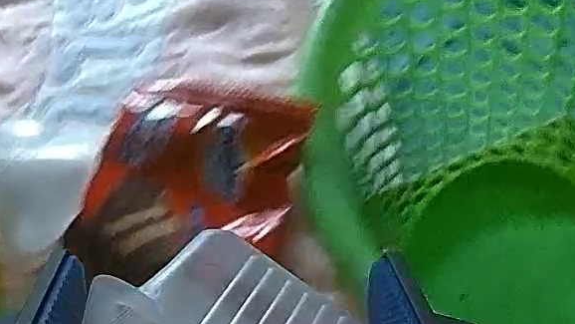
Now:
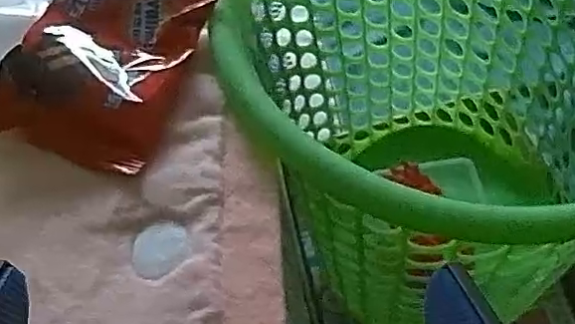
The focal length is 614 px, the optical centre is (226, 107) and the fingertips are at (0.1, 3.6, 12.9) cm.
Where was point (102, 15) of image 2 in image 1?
[170, 161]
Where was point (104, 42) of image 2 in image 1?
[179, 201]
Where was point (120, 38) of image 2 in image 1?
[196, 191]
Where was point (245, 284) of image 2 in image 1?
out of view
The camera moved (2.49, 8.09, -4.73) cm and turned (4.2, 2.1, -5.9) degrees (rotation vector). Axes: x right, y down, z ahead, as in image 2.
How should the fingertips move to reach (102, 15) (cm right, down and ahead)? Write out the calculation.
Same point in image 1: (170, 161)
Lens distortion: small
Corrected for the turn = (170, 161) rotated by (-4.2, -2.1, 5.9) degrees = (139, 200)
Disparity in y = 200 − 15 = 185 px
Pixels from centre = 200 − 107 = 93 px
Depth = (focal length × move down − pixels from centre × move ahead) / disparity = (614 × 8.09 − 93 × (-4.73)) / 185 = (4967.26 − (-439.89)) / 185 = 5407.15 / 185 = 29.2 cm
Right of the camera = (x − centre x) × depth / focal length = (102 − 226) × 29.2 / 614 = -5.9 cm
Down from the camera = (y − centre y) × depth / focal length = (15 − 107) × 29.2 / 614 = -4.4 cm
From the fingertips = (right, down, depth) − fingertips = (-5.9, -4.4, 29.2) − (0.1, 3.6, 12.9) = (-6.0, -8.0, 16.3) cm
If I closed now, would that point be between the fingertips? no
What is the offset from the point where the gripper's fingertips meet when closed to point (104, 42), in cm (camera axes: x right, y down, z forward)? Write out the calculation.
Same point in image 1: (179, 201)
Lens distortion: small
Corrected for the turn = (179, 201) rotated by (-4.2, -2.1, 5.9) degrees = (144, 241)
Disparity in y = 241 − 42 = 199 px
Pixels from centre = 241 − 107 = 134 px
Depth = (focal length × move down − pixels from centre × move ahead) / disparity = (614 × 8.09 − 134 × (-4.73)) / 199 = (4967.26 − (-633.82)) / 199 = 5601.08 / 199 = 28.1 cm
Right of the camera = (x − centre x) × depth / focal length = (104 − 226) × 28.1 / 614 = -5.6 cm
Down from the camera = (y − centre y) × depth / focal length = (42 − 107) × 28.1 / 614 = -3.0 cm
From the fingertips = (right, down, depth) − fingertips = (-5.6, -3.0, 28.1) − (0.1, 3.6, 12.9) = (-5.7, -6.6, 15.2) cm
If I closed now, would that point be between the fingertips? no
